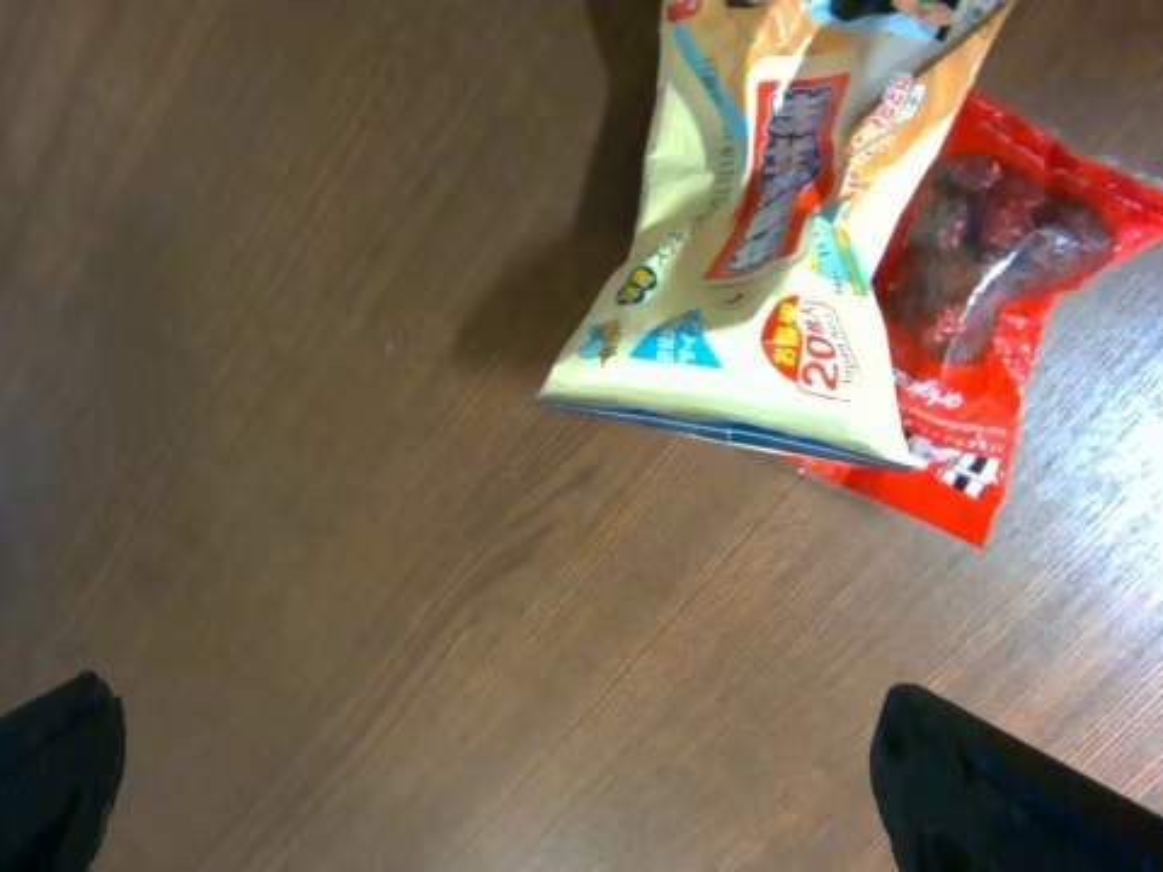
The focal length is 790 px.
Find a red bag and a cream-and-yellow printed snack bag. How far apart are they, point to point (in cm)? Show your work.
Red bag: at (1026, 216), depth ≈ 29.1 cm
Cream-and-yellow printed snack bag: at (730, 350), depth ≈ 27.4 cm
Difference across the image ≈ 12.7 cm
Depth difference = 29.1 - 27.4 = 1.7 cm
Total distance = √(difference across the image² + depth difference²) = √(12.7² + 1.7²) = 12.8 cm
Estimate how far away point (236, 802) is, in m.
0.442
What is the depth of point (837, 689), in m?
0.371
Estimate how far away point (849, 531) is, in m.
0.359
